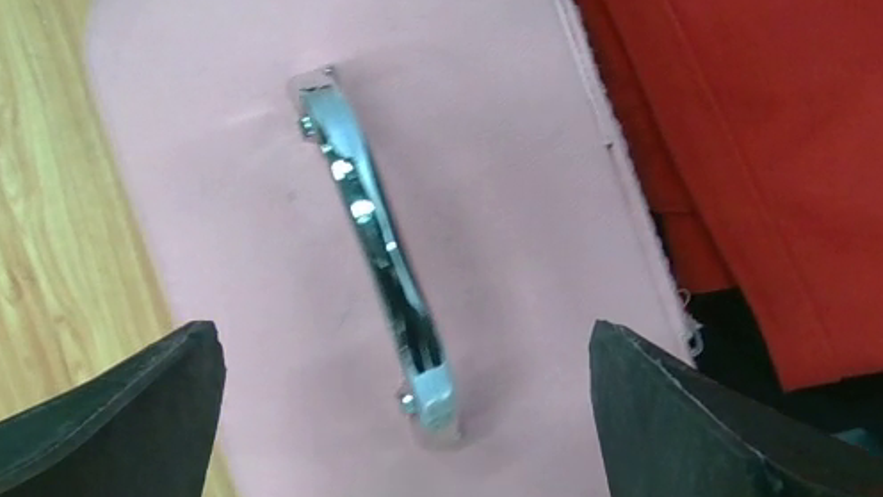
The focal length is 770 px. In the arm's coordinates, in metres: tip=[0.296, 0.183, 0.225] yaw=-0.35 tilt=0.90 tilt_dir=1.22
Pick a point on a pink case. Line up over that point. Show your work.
Pink case: at (372, 184)
Spot straight below the gripper: (385, 329)
Error right in the image: about -0.002 m
Error up in the image: about 0.033 m
Image right, in the arm's axes = (cos(yaw), sin(yaw)) = (cos(-0.35), sin(-0.35)) = (0.939, -0.343)
Image up, in the arm's axes = (-sin(yaw), cos(yaw)) = (0.343, 0.939)
Move = error right * image right + error up * image up = -0.002 * (0.939, -0.343) + 0.033 * (0.343, 0.939) = (0.009, 0.032) m
Target = tip + move = (0.296, 0.183) + (0.009, 0.032) = (0.305, 0.215) m
Distance to move = sqrt(0.009^2 + 0.032^2) = 0.033 m
Lined up to begin with (within 0.02 m)? 0.033 >= 0.02, so no
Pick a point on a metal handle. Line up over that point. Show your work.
Metal handle: at (372, 250)
Spot straight below the gripper: (385, 329)
Error right in the image: about -0.001 m
Error up in the image: about 0.019 m
Image right, in the arm's axes = (cos(yaw), sin(yaw)) = (cos(-0.35), sin(-0.35)) = (0.939, -0.343)
Image up, in the arm's axes = (-sin(yaw), cos(yaw)) = (0.343, 0.939)
Move = error right * image right + error up * image up = -0.001 * (0.939, -0.343) + 0.019 * (0.343, 0.939) = (0.006, 0.018) m
Target = tip + move = (0.296, 0.183) + (0.006, 0.018) = (0.302, 0.201) m
Distance to move = sqrt(0.006^2 + 0.018^2) = 0.019 m
Lined up to begin with (within 0.02 m)? 0.019 < 0.02, so yes
